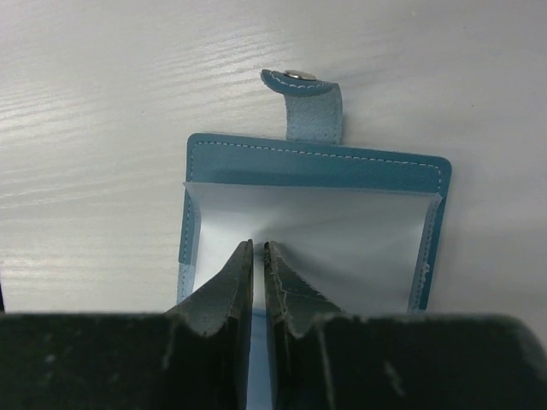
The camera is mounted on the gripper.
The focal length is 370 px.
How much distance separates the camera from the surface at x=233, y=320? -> about 73 millimetres
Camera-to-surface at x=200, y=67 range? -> about 157 millimetres
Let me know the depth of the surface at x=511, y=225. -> about 138 millimetres
